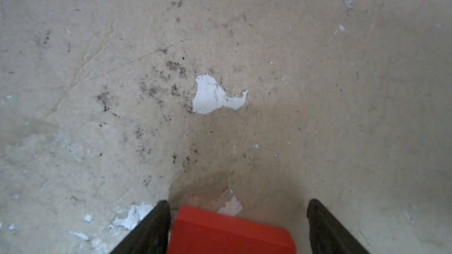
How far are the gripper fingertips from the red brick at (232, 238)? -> approx. 0.5 inches
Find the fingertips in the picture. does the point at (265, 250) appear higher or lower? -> lower
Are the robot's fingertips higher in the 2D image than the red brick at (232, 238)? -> yes
